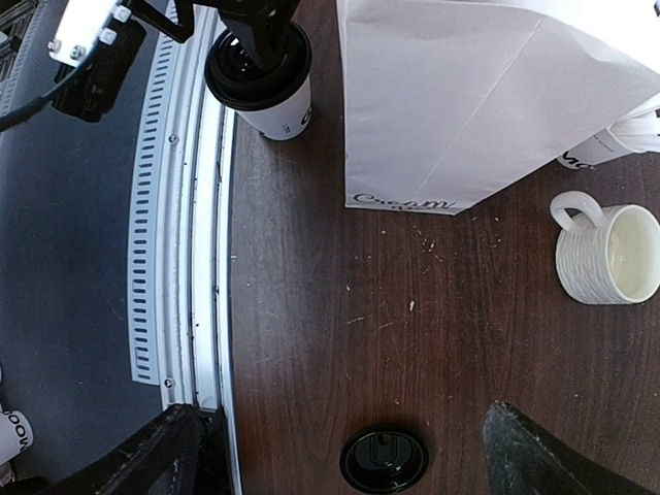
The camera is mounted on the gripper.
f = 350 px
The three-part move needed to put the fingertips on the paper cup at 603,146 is 24.2 centimetres right, 7.1 centimetres up and 19.8 centimetres forward.
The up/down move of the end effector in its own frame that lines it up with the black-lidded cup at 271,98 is 9.0 centimetres up.
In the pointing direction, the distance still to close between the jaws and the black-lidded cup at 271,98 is 20.5 centimetres.
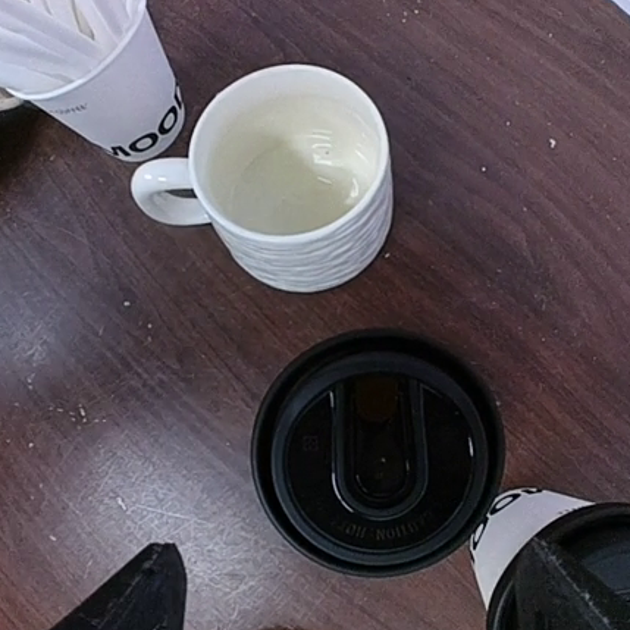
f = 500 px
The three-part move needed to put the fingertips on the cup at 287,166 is 3.6 centimetres left, 5.0 centimetres up and 23.7 centimetres forward.
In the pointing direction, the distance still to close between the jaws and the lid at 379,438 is 6.5 centimetres.
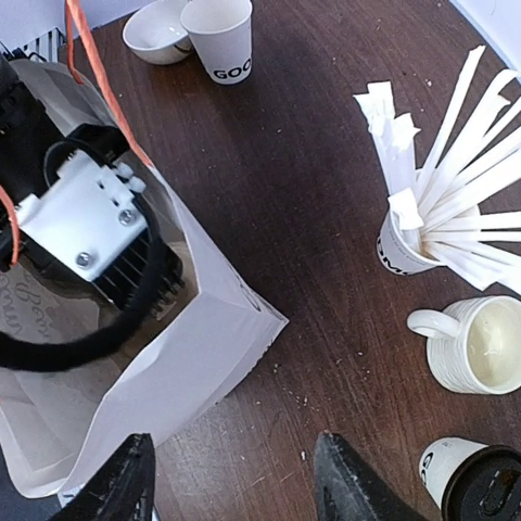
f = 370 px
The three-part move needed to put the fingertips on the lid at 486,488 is 20.6 centimetres right, 16.4 centimetres down and 5.1 centimetres forward.
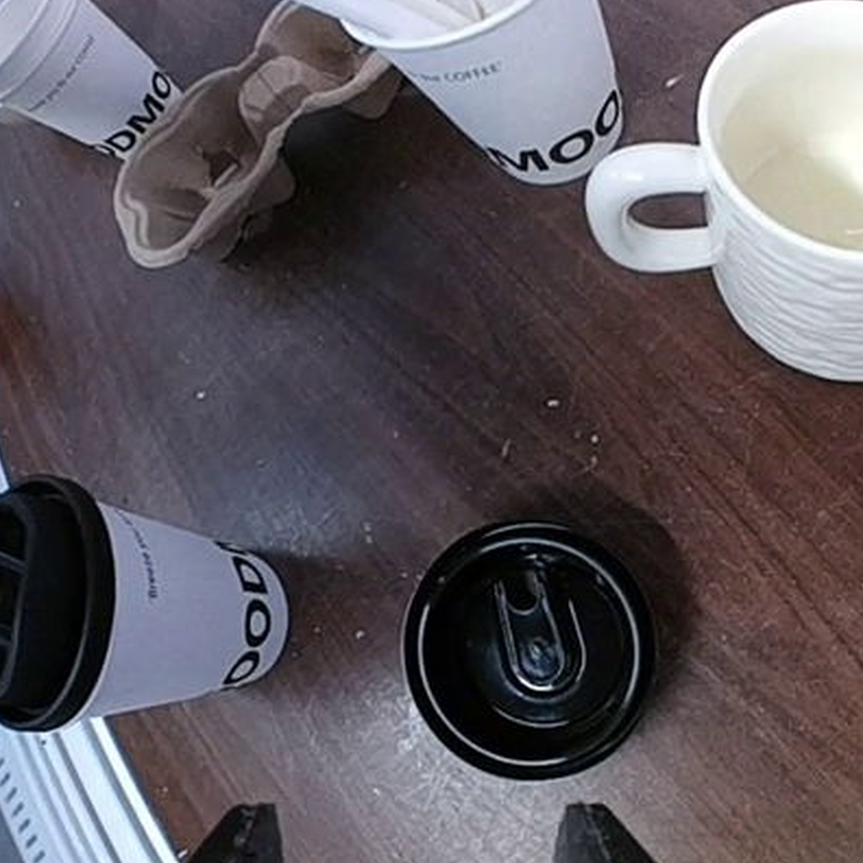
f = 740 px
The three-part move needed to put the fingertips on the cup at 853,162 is 15.9 centimetres right, 9.4 centimetres up and 18.0 centimetres forward.
